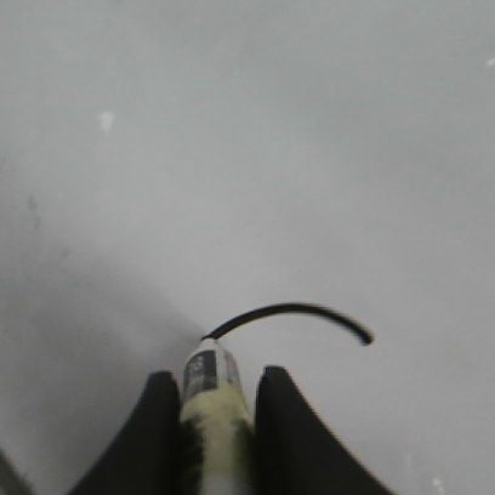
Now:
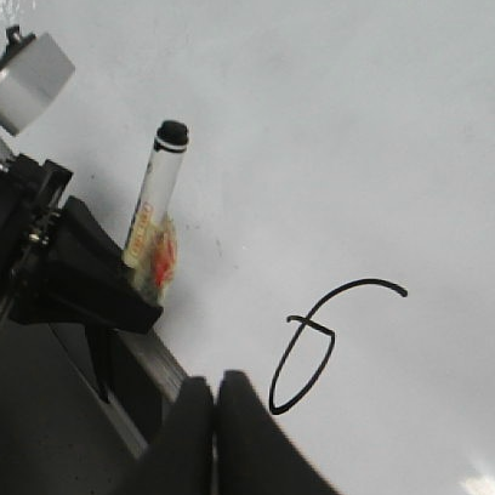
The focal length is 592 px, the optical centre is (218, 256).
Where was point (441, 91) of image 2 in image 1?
out of view
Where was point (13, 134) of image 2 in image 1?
moved
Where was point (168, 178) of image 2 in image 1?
moved
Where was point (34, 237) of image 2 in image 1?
moved
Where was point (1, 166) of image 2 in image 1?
moved
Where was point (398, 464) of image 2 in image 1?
out of view
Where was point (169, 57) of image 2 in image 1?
out of view
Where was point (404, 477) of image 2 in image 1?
out of view
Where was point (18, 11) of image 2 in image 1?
out of view
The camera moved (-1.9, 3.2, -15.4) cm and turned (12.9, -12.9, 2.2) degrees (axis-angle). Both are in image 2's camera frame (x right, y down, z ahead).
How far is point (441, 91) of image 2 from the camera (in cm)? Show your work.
In image 1: out of view, so can't triangulate
Depth by eye ~ 33.0 cm
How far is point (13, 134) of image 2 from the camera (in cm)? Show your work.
In image 1: it moved, so can't triangulate
Depth by eye ~ 27.6 cm
